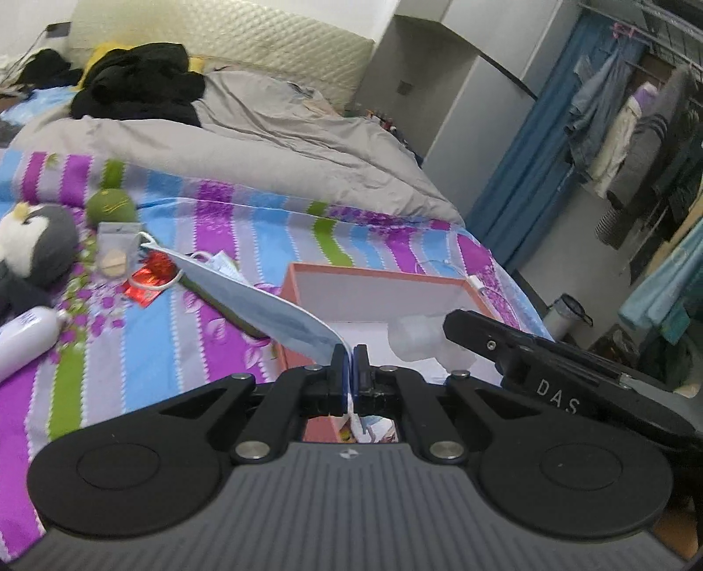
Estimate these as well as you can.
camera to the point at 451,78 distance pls 1.742 m, roughly.
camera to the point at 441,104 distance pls 1.842 m, roughly.
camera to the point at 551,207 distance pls 2.000 m, roughly.
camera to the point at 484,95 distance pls 1.759 m, roughly.
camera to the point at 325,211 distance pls 0.776 m, roughly.
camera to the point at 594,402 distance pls 0.082 m, roughly.
